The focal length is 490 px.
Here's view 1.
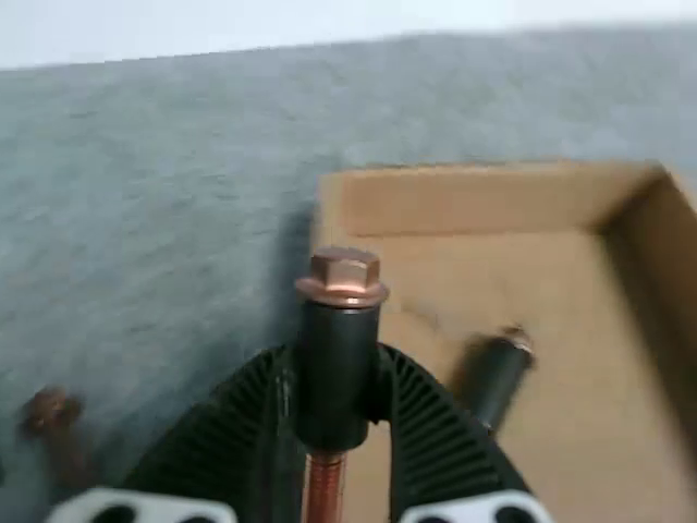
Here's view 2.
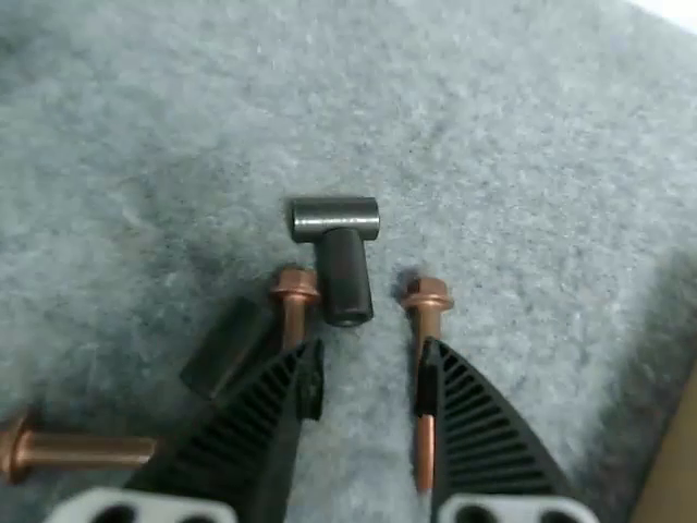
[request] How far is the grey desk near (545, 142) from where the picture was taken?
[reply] Roughly 25.2 centimeters
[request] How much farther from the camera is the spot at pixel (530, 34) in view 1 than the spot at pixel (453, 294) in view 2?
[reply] 20.3 centimeters
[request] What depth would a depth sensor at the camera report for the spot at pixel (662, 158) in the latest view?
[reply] Roughly 26.3 centimeters
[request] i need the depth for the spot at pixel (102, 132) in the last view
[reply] Roughly 20.8 centimeters
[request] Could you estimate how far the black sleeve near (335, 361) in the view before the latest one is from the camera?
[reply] Roughly 11.4 centimeters
